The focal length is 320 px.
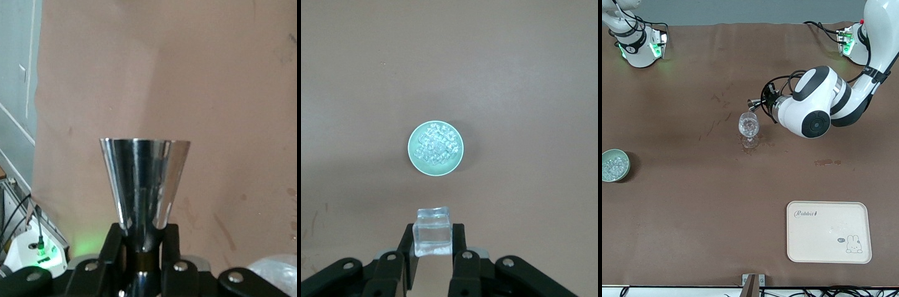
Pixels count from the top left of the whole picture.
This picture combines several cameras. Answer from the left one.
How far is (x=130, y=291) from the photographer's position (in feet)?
0.47

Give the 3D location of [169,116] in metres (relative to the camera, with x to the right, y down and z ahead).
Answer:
(0.029, -0.045, 0.441)

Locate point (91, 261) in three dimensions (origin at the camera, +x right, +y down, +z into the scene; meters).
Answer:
(-0.021, 0.042, 0.124)

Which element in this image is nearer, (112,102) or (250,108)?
(250,108)

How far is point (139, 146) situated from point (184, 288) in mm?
55

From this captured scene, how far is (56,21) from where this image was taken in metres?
0.61

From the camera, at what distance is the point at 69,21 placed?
1.899 feet

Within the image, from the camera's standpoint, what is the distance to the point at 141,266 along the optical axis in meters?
0.14

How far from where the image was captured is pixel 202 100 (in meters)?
0.39

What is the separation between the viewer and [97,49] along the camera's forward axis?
1.748ft

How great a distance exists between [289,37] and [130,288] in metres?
0.27

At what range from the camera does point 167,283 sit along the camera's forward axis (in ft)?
0.36

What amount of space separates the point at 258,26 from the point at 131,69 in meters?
0.21

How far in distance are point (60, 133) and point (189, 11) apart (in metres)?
0.40

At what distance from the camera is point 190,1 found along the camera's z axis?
377mm

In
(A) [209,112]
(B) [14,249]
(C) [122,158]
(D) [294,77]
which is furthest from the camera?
(B) [14,249]

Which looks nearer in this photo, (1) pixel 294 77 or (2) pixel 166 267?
(2) pixel 166 267

